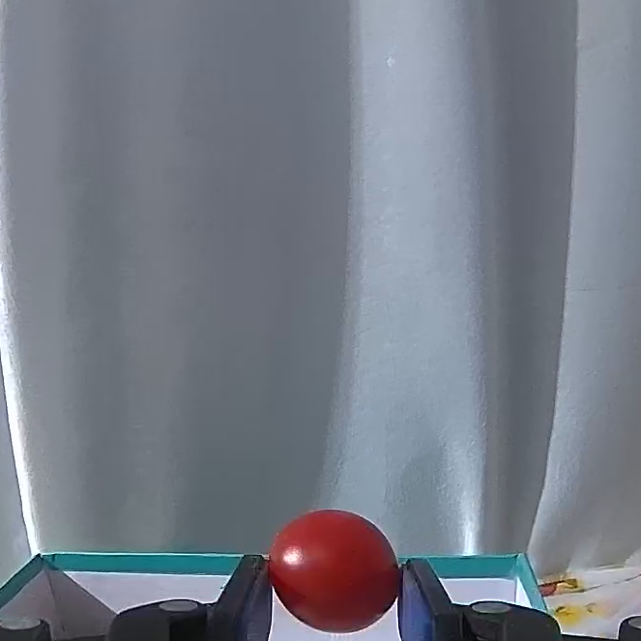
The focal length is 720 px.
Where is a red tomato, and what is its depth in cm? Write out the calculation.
Pixel: (334, 568)
Edges: (291, 612), (376, 528)
Size in pixels = √((376 - 291)² + (612 - 528)²) = 120 px
Physical size ≈ 2.3 cm
Depth = focal length · physical size / size in pixels = 720 · 2.3 / 120 = 13.8 cm
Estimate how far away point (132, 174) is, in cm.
38.7
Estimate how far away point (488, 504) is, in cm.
47.7
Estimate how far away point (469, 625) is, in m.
0.101
